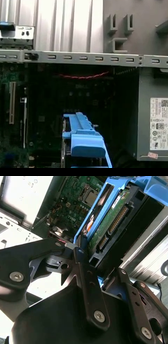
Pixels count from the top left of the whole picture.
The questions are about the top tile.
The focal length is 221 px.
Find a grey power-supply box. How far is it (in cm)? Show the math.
Position in the image: (163, 115)
Endpoints: (154, 160), (161, 73)
Size in the image = sqrt((161 - 154)^2 + (160 - 73)^2) = 87 px
True size ≈ 13.0 cm
Distance = focal length * true size / size in the image = 221 * 13.0 / 87 = 33.0 cm
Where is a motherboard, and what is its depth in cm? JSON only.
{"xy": [36, 115], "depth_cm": 45.4}
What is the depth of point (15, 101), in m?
0.443
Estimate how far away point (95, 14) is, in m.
0.484
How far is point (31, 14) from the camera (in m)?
0.478
